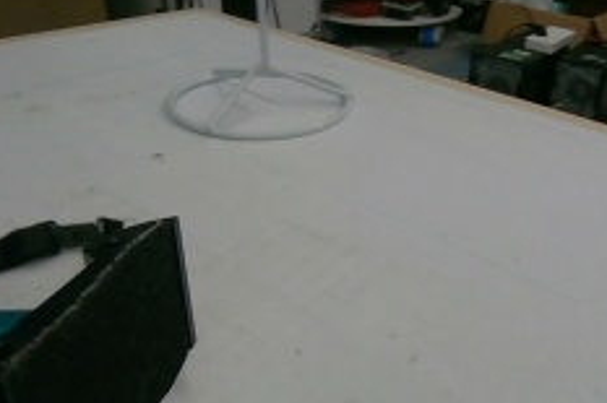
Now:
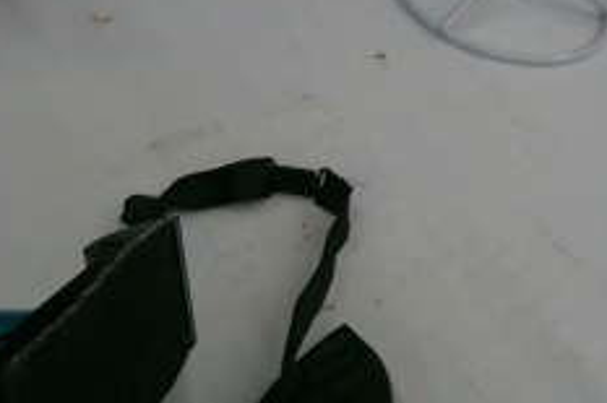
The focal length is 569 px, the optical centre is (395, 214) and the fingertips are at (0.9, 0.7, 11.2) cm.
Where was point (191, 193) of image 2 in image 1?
out of view
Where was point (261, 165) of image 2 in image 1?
[44, 228]
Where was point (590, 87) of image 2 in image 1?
[335, 140]
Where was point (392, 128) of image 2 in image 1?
[168, 194]
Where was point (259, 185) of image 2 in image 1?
[44, 243]
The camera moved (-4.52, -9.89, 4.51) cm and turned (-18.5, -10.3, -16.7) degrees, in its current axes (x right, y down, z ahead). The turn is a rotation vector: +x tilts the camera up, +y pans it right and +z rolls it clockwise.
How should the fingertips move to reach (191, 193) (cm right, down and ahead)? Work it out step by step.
Match in image 1: out of view, so can't triangulate
Depth by eye ≈ 21.2 cm
Right of the camera = (x − centre x) × depth / focal length = (191 − 395) × 21.2 / 569 = -7.6 cm
Down from the camera = (y − centre y) × depth / focal length = (193 − 214) × 21.2 / 569 = -0.8 cm
Offset = (right, down, depth) − fingertips = (-7.6, -0.8, 21.2) − (0.9, 0.7, 11.2) = (-8.5, -1.5, 10.0) cm
Between the fingers? no
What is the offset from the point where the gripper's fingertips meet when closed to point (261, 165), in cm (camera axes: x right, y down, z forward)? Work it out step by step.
Match in image 1: (44, 228)
Lens distortion: small
With the camera's turn undone = (44, 228) rotated by (18.5, 10.3, 16.7) degrees = (190, -39)
Disparity in y = -39 − 165 = -204 px
Pixels from centre = -39 − 214 = -253 px
Depth = (focal length × move down − pixels from centre × move ahead) / disparity = (569 × (-9.89) − (-253) × 4.51) / (-204) = (-5627.41 − (-1141.03)) / (-204) = -4486.38 / (-204) = 22.0 cm
Right of the camera = (x − centre x) × depth / focal length = (261 − 395) × 22.0 / 569 = -5.2 cm
Down from the camera = (y − centre y) × depth / focal length = (165 − 214) × 22.0 / 569 = -1.9 cm
Offset = (right, down, depth) − fingertips = (-5.2, -1.9, 22.0) − (0.9, 0.7, 11.2) = (-6.1, -2.6, 10.8) cm
Between the fingers? no
